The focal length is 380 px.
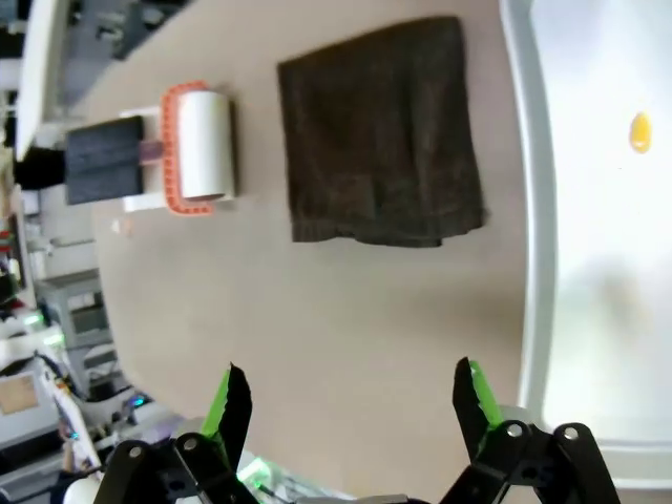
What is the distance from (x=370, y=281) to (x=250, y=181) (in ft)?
0.53

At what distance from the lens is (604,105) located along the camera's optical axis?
181mm

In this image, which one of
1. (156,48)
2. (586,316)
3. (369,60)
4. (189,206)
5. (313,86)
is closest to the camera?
(586,316)

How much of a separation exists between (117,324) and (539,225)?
74.1 centimetres

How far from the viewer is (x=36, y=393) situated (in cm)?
212.2

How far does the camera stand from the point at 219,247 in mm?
418

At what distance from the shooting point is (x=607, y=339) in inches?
7.91

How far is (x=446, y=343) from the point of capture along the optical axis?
27.6 cm

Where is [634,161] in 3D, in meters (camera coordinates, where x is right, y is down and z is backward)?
(0.181, -0.060, -0.177)

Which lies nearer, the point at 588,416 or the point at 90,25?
the point at 588,416

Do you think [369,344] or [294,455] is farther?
[294,455]

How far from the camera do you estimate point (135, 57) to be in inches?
19.48

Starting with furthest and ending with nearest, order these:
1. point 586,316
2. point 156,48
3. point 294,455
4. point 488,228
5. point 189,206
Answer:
point 156,48, point 294,455, point 189,206, point 488,228, point 586,316

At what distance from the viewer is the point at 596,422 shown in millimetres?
208

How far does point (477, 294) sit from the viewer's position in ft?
0.84

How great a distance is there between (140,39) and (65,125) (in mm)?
590

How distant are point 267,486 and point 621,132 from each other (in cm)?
76.5

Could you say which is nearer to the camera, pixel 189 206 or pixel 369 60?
pixel 369 60

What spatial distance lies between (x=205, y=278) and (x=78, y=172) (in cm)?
19.6

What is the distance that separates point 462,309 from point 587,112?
160 mm

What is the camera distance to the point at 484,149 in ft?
0.78

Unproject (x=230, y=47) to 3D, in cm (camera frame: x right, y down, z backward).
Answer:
(-11.5, -23.1, -36.5)

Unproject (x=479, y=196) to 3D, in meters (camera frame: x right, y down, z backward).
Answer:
(0.096, -0.042, -0.242)
